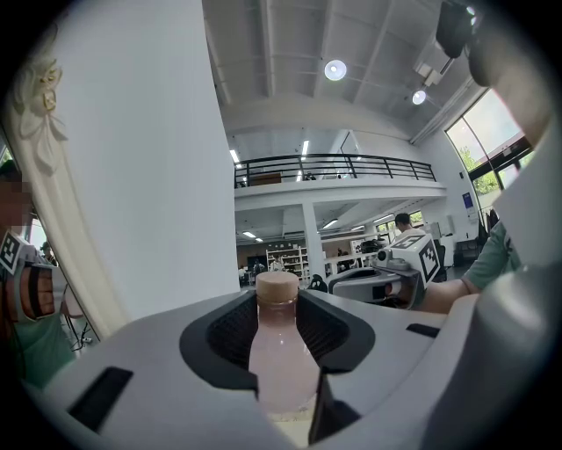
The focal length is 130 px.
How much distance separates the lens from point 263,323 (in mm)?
95

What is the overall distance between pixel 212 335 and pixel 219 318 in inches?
0.43

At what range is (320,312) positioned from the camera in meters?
0.074

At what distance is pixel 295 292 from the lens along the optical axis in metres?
0.095

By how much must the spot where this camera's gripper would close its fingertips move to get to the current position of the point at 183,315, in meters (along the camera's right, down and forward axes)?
(-0.064, -0.002, -0.051)

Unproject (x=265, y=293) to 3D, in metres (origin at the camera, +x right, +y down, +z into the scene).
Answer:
(-0.011, 0.050, 0.094)

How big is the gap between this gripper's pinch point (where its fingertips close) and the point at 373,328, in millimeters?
73

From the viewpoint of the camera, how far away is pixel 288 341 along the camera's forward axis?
0.289 ft

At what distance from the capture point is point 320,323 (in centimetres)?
7.3

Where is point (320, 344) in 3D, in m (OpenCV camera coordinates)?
(0.027, 0.078, 0.069)

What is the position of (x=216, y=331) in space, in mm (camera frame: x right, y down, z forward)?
(-34, 57, 57)

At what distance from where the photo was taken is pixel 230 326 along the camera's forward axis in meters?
0.069

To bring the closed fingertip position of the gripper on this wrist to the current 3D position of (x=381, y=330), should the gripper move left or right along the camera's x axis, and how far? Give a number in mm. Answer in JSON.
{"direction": "right", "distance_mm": 41}

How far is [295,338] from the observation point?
89 mm

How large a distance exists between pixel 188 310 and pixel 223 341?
0.028 m

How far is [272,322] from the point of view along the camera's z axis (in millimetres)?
94

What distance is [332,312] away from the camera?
0.068m

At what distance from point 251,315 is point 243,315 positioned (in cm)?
1.3

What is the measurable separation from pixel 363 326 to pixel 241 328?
0.257ft
